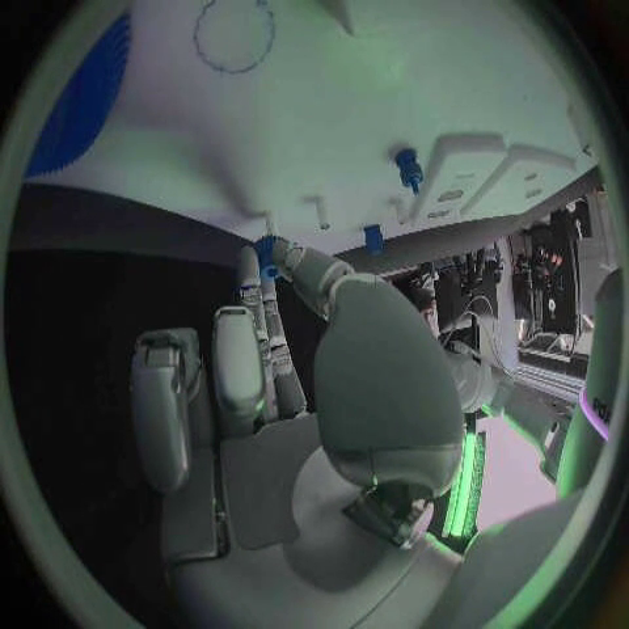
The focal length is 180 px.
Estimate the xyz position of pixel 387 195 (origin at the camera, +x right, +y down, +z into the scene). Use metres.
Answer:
(0.065, -0.080, 0.127)

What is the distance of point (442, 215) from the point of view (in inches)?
5.98

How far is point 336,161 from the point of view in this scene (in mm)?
88

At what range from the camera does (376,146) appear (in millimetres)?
77

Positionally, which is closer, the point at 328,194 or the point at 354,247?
the point at 328,194

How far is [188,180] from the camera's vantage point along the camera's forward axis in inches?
2.76

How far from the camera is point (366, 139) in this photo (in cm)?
7.2

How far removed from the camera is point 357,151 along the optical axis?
0.081m

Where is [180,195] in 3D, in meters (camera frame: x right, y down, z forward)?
(-0.075, -0.056, 0.078)

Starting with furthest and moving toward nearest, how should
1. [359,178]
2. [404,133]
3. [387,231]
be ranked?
[387,231] > [359,178] > [404,133]

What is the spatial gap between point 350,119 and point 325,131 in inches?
0.50

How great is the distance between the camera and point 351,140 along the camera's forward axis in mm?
73

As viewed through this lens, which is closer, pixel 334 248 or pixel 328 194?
pixel 328 194

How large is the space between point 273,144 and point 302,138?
0.046ft

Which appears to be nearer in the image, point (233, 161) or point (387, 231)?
point (233, 161)

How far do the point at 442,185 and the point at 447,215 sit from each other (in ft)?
0.266

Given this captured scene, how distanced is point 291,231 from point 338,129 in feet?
0.346

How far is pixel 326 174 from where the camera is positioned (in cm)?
9.7

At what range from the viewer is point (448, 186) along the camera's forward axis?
0.324 ft

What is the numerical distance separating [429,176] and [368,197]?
0.050 metres

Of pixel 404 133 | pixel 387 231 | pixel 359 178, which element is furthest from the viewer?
pixel 387 231

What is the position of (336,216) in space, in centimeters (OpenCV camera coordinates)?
(2.5, -7.4, 15.5)

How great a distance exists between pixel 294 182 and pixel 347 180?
0.120ft
